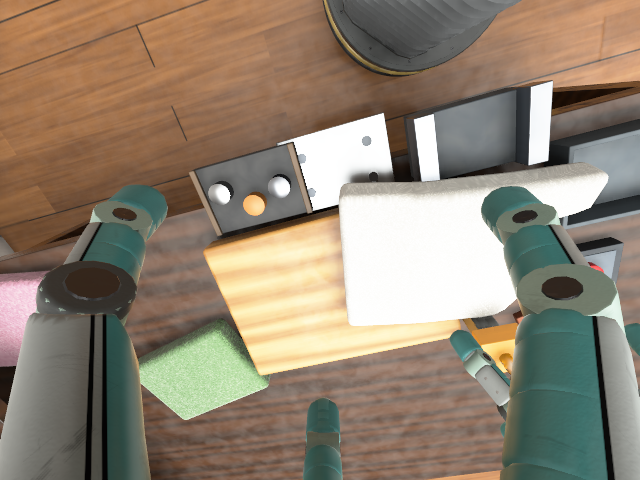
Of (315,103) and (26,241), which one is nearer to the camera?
(315,103)

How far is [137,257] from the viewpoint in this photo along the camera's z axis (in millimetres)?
85

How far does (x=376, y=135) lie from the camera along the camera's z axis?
466 millimetres

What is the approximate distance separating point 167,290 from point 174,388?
0.24 m

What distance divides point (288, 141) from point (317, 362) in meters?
0.43

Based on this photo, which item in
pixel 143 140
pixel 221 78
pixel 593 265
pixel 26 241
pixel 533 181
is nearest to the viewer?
pixel 533 181

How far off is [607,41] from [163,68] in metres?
1.67

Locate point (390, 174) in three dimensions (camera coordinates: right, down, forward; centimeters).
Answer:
(12.0, -11.2, 49.2)

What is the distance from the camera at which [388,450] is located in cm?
84.0

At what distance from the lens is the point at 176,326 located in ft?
2.15

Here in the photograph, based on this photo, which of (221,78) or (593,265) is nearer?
(593,265)

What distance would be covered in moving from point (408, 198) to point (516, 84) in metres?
1.13

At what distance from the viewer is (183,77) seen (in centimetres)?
113.2

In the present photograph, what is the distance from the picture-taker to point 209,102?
3.833ft

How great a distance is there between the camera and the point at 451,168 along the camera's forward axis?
0.44 metres

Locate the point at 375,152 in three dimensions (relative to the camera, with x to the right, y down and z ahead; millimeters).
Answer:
(92, -145, 477)

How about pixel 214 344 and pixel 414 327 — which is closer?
pixel 414 327

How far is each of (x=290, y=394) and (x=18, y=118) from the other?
1.56 m

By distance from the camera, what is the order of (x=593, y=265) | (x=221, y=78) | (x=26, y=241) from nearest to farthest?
(x=593, y=265) < (x=221, y=78) < (x=26, y=241)

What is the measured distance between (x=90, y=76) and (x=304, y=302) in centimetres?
130.5

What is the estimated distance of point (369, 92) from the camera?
114.4 centimetres

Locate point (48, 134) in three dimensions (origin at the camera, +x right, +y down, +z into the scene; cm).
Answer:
(-115.8, -45.0, 123.0)

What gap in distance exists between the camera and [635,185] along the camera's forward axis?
0.50 m
